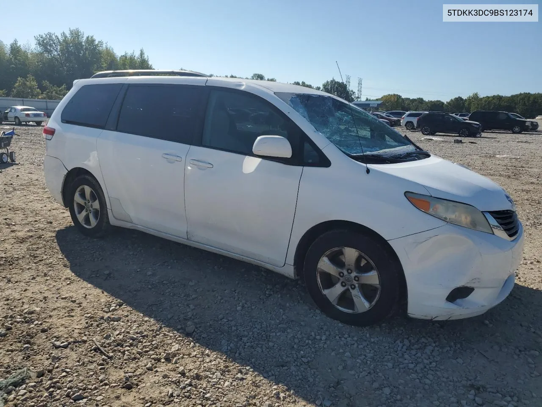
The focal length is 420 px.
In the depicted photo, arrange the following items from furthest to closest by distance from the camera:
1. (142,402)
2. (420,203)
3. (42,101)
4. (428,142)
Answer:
(42,101)
(428,142)
(420,203)
(142,402)

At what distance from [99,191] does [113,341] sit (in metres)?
2.19

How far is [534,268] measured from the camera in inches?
179

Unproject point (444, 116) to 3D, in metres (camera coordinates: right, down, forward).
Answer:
(11.69, -5.85, 28.12)

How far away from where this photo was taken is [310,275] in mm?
3408

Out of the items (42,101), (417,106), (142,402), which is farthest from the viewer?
(417,106)

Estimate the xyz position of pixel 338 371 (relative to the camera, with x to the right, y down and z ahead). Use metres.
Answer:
(0.45, 1.13, 2.82)

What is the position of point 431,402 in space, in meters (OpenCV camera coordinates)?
(0.98, 1.21, 2.55)

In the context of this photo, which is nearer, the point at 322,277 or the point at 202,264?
the point at 322,277

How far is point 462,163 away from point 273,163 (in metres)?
11.0

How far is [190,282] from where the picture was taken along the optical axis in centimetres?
402

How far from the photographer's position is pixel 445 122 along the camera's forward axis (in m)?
28.0

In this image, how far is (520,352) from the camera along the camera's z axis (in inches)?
120

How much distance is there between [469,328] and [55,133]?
16.1ft

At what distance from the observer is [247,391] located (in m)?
2.61

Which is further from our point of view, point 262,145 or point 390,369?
point 262,145

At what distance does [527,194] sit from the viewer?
8141mm

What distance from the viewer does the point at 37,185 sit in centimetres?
797

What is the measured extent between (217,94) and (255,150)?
917mm

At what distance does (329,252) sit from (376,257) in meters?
0.38

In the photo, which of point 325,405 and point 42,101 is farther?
point 42,101

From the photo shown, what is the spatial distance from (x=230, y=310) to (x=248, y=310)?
0.51 feet

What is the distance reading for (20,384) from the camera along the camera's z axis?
2580 millimetres
